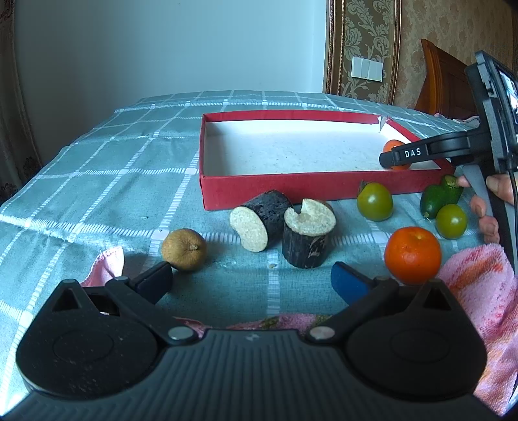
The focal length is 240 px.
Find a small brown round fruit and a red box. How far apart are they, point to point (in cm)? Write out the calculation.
Small brown round fruit: pixel (184, 247), depth: about 14.0 cm
Red box: pixel (301, 154), depth: about 28.7 cm
Difference in the image plane: about 13.4 cm
Depth difference = 28.7 - 14.0 = 14.7 cm
Total distance = sqrt(difference in the image plane^2 + depth difference^2) = sqrt(13.4^2 + 14.7^2) = 19.9 cm
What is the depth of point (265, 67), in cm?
78.3
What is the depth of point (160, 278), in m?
0.118
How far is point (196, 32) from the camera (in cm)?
65.2
